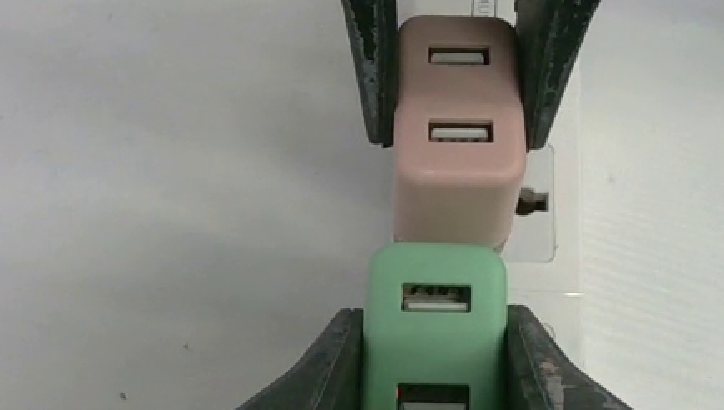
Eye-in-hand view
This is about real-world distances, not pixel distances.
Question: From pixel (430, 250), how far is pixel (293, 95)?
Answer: Around 13.3 cm.

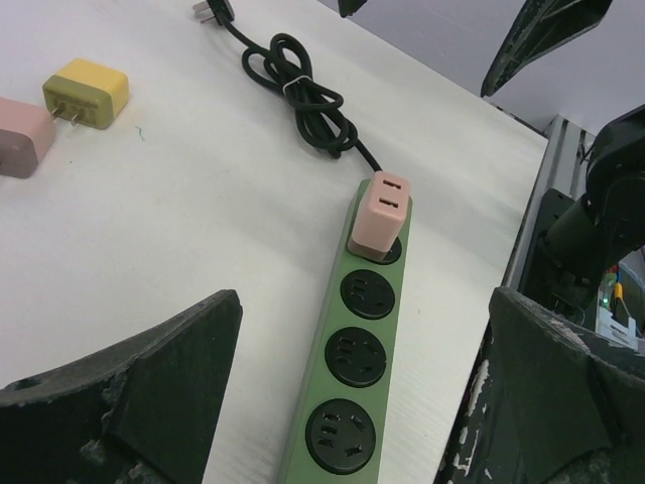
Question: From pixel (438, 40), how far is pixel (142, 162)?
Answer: Around 48.2 cm.

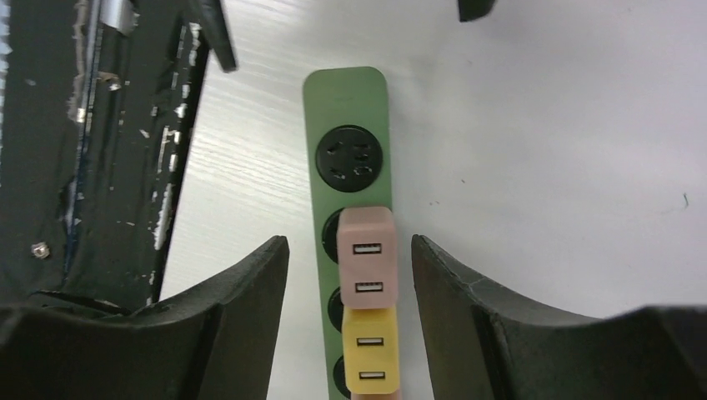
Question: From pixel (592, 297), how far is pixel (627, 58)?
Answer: Around 14.9 cm.

